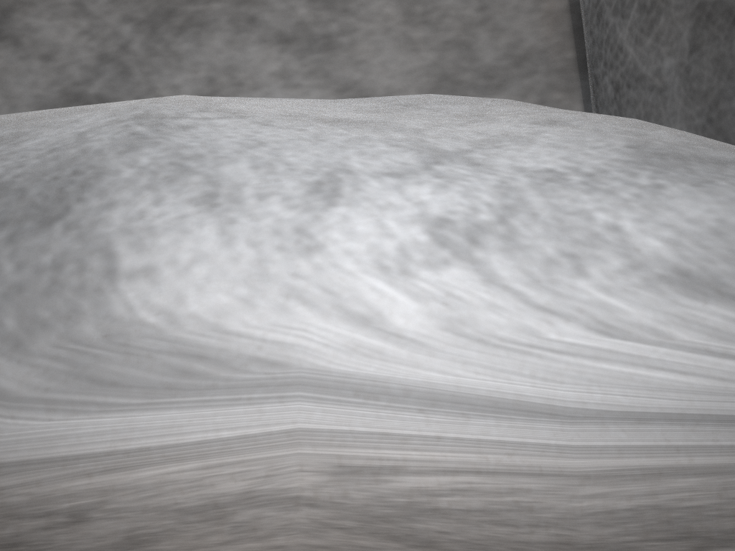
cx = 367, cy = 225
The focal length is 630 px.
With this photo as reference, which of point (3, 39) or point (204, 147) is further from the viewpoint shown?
point (3, 39)

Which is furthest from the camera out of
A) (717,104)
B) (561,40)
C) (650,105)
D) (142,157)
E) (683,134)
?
(561,40)

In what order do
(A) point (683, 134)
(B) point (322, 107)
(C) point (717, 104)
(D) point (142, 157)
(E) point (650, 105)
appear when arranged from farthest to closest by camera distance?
(E) point (650, 105) → (C) point (717, 104) → (B) point (322, 107) → (A) point (683, 134) → (D) point (142, 157)

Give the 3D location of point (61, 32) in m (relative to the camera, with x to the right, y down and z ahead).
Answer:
(-0.22, -0.14, 0.45)

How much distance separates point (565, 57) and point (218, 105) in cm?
27

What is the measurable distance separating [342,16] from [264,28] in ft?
0.18

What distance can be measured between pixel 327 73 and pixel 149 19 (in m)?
0.13

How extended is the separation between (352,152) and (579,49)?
11.5 inches

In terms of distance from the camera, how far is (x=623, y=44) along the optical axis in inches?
14.7

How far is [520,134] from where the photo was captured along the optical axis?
8.9 inches

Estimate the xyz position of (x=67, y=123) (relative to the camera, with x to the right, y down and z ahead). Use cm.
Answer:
(-11, -4, 22)

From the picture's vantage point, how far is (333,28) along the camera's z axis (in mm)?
438

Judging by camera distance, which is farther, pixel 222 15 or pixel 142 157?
pixel 222 15

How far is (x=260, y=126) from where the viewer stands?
0.73 feet

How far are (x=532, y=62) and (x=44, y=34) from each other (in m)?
0.34

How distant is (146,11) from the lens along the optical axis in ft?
1.46

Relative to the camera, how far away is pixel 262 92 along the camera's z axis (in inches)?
17.3

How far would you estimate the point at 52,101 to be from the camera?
0.45m

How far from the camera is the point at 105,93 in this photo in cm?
44

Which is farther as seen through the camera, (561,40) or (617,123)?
(561,40)

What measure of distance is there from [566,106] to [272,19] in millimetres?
211

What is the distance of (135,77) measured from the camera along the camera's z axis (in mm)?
443

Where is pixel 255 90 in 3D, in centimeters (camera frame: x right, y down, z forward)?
(-8, -9, 44)
